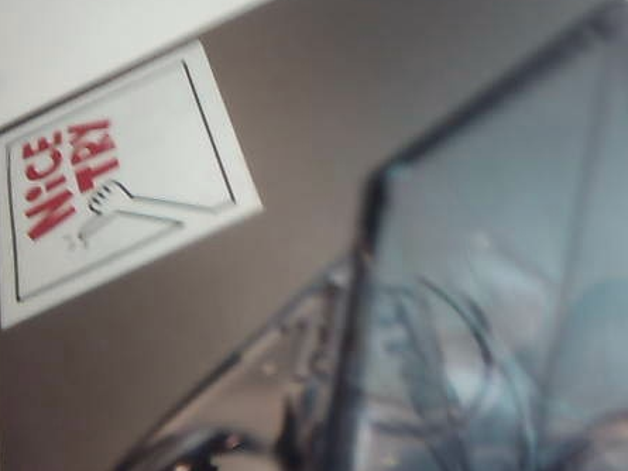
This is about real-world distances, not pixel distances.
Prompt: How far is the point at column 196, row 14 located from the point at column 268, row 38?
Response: About 5.4 cm.

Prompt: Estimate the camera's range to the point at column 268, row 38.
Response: About 24.2 cm.

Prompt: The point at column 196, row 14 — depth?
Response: About 27.9 cm.

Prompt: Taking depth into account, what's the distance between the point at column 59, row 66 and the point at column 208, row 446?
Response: About 19.8 cm.

